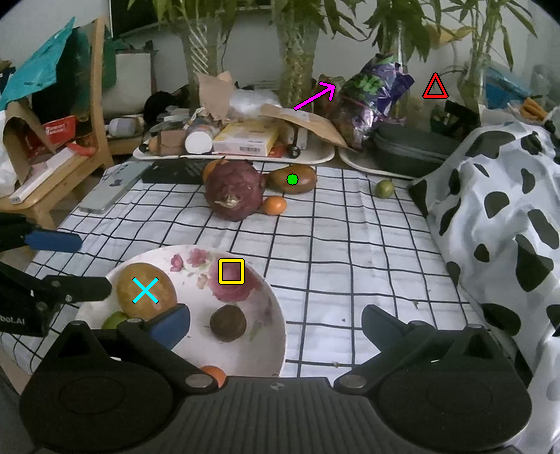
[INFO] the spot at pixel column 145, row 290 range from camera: 200mm
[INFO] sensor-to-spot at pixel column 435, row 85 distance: 785mm
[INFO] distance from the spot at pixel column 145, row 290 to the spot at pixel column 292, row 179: 256mm
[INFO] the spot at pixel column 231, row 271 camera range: 256mm
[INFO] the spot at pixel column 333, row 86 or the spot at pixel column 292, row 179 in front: the spot at pixel column 292, row 179
